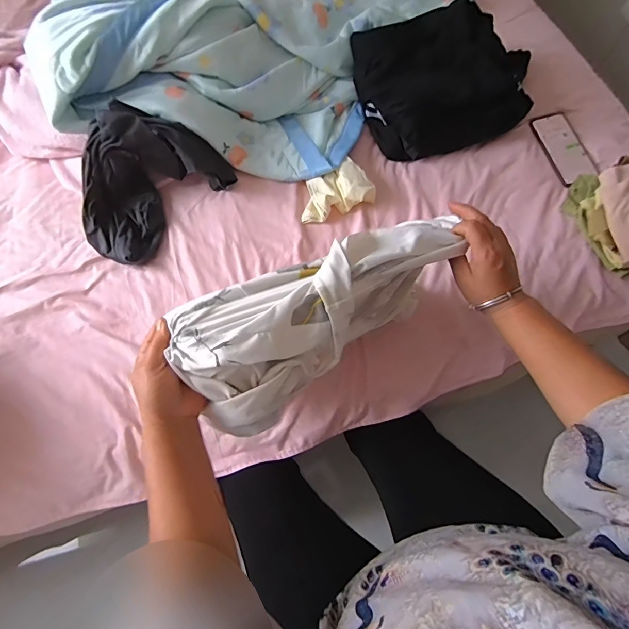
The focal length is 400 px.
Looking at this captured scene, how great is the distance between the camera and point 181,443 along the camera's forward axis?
16.24 inches

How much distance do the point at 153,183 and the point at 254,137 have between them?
0.680 feet

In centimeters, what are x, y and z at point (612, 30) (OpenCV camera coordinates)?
(98.1, -93.3, 133.0)

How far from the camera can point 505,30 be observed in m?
0.937

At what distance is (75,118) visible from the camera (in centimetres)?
68.2

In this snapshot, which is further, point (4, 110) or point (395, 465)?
point (4, 110)

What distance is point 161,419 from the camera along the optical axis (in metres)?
0.404

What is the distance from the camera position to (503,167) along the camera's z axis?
2.513 feet

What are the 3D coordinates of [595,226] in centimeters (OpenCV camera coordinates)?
(47.6, -15.0, 68.4)

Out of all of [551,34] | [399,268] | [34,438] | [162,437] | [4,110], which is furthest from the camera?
[551,34]

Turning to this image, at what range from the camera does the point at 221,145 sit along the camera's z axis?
0.714 metres

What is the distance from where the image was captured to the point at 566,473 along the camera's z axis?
14.54 inches

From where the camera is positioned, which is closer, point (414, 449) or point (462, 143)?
point (414, 449)

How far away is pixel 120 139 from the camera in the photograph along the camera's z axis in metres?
0.639

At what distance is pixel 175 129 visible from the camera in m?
0.661

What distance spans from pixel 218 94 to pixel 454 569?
2.539 feet

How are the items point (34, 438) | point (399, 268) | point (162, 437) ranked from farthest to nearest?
point (34, 438)
point (399, 268)
point (162, 437)

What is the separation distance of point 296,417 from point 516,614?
15.27 inches

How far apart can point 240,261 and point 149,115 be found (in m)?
0.279

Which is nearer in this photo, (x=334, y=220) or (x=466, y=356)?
(x=466, y=356)

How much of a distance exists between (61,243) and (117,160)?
0.178 metres

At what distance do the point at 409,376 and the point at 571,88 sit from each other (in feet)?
2.324

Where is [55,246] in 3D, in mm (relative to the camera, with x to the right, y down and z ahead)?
(-449, -118, 703)
